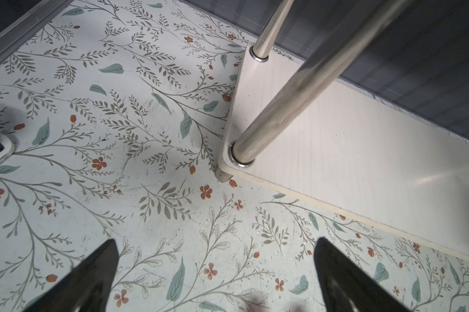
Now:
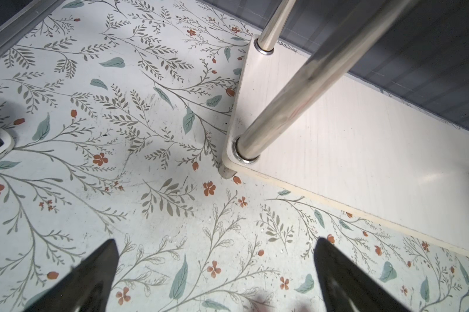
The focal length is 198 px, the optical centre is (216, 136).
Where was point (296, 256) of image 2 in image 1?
[290, 257]
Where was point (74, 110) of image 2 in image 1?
[73, 116]
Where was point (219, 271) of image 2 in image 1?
[215, 272]
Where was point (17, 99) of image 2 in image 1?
[18, 104]
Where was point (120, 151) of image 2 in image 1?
[119, 156]
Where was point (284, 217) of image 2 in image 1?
[279, 220]
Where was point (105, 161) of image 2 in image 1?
[104, 165]
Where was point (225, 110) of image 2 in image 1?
[222, 115]
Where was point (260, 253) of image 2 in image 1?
[256, 255]
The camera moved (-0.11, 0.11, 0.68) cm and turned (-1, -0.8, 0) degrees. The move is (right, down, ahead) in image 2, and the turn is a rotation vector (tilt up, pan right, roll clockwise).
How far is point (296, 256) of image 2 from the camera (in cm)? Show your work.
Same point in image 1: (290, 257)
Lens distortion: small, but non-square pixels can throw off triangulation
Depth ~ 23.9 cm
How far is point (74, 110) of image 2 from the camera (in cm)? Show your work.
Same point in image 1: (73, 116)
Lens distortion: small
Without the rotation = (73, 116) rotated by (1, 0.8, 0) degrees = (77, 113)
Parallax in x = 77 - 74 = 3 px, too small to triangulate
Depth ~ 23.5 cm
